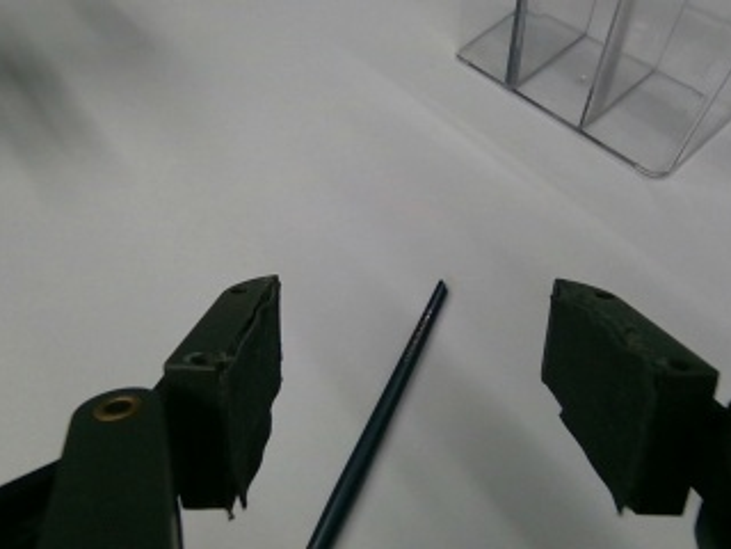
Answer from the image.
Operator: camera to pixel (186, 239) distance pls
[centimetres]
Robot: 24 centimetres
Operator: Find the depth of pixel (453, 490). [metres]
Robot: 0.17 metres
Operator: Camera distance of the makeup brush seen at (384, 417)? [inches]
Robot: 7 inches
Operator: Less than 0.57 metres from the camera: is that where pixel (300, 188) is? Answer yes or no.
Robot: Yes
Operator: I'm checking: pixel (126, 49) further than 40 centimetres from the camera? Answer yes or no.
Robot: No
